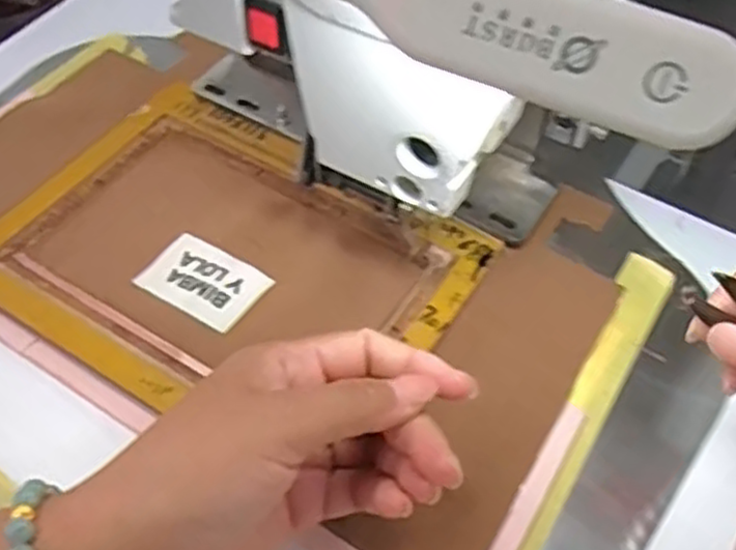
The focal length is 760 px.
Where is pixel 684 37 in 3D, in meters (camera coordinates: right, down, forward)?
(0.076, -0.057, 0.182)

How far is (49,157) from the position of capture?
0.445 m

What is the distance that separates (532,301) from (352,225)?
10.3cm

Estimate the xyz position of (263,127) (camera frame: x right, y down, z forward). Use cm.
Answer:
(-6.0, -8.5, 43.9)

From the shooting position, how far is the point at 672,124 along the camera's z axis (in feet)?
0.622

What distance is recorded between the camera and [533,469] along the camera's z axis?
0.325 m

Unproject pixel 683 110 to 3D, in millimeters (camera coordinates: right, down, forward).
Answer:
(78, -41, 188)

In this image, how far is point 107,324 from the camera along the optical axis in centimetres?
36.2

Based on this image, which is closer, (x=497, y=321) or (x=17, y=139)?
(x=497, y=321)

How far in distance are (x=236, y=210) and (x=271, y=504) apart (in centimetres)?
20.7

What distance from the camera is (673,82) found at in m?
0.185

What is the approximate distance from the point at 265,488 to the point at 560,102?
14.0 centimetres

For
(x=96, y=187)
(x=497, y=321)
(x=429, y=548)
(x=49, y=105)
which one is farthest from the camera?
(x=49, y=105)

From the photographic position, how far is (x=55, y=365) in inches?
14.18

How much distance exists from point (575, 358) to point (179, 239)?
0.675 feet

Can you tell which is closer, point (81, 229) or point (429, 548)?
point (429, 548)

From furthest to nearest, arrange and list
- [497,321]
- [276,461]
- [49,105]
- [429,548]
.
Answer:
[49,105], [497,321], [429,548], [276,461]

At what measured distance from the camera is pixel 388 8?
19.3cm

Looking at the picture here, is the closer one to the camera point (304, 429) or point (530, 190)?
point (304, 429)

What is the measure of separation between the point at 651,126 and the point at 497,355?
7.21 inches

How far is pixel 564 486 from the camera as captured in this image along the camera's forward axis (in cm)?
32.1

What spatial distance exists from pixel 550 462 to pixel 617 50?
197 millimetres

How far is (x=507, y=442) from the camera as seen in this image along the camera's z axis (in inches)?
13.05
